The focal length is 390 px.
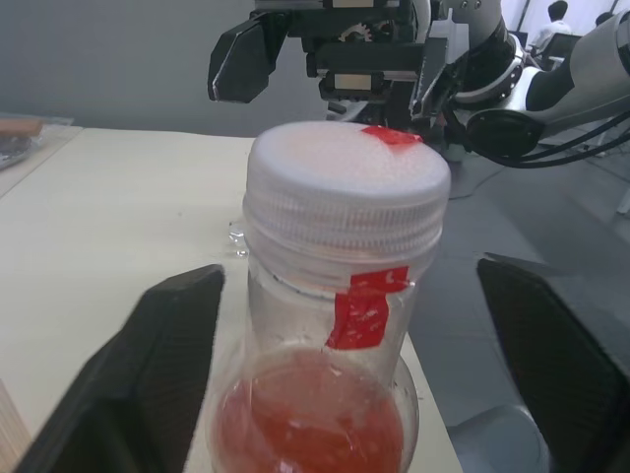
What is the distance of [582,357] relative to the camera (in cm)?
6.2

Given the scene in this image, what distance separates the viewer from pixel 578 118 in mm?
290

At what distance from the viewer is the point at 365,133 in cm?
8.5

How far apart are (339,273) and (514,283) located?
4.1 cm

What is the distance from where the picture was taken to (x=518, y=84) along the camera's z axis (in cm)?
31.3

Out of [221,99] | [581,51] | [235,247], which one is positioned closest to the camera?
[221,99]

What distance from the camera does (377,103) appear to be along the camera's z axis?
0.20 m

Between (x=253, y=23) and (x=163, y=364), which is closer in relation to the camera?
(x=163, y=364)

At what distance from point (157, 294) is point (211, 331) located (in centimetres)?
1.9

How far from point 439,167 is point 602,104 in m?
0.28

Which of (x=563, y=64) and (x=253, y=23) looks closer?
(x=253, y=23)

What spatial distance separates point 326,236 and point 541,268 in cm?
4.9

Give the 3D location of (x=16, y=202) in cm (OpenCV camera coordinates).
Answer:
(-30.9, -3.4, 40.1)

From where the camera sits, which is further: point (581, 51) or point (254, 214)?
point (581, 51)

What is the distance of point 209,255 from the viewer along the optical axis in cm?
35.8

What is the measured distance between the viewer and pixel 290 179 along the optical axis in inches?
2.47

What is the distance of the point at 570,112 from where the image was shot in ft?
0.95

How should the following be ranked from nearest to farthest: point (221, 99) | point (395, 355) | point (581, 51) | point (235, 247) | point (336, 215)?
point (336, 215), point (395, 355), point (221, 99), point (581, 51), point (235, 247)

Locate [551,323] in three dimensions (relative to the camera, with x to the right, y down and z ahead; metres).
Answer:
(0.043, 0.016, 0.069)

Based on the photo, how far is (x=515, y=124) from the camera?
318 millimetres

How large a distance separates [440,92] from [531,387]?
97 millimetres

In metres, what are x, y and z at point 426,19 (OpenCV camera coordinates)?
(0.053, -0.101, 0.180)
